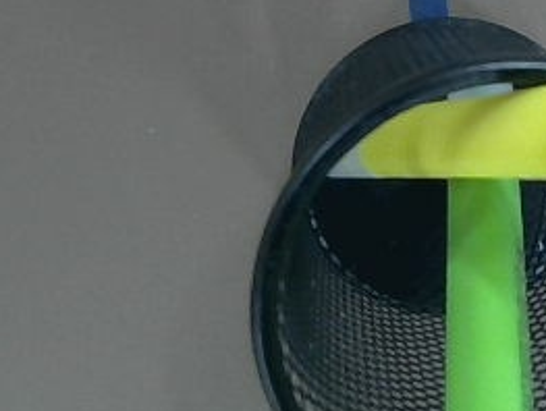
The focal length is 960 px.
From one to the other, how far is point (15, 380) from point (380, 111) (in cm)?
15.9

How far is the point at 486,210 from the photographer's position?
176 millimetres

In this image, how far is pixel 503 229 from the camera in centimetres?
17.4

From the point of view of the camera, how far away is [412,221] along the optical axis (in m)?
0.25

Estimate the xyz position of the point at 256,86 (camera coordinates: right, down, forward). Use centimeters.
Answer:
(-0.4, -3.1, 25.0)

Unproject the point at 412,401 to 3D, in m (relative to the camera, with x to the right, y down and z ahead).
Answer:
(0.031, 0.043, 0.215)

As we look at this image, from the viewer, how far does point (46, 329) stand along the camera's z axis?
0.27 metres

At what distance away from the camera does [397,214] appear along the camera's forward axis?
0.820 ft

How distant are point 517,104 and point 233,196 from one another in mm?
131

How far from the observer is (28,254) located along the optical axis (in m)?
0.27

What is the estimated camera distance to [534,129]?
0.13 metres

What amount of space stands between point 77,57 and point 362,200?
81mm

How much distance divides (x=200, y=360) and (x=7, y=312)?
2.07 inches

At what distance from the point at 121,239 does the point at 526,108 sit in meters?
0.15

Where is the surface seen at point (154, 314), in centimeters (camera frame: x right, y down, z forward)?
(-3.1, 2.9, 27.0)

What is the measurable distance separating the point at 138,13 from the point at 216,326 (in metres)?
0.09

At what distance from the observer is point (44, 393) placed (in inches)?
10.97

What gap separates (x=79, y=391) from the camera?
278 millimetres
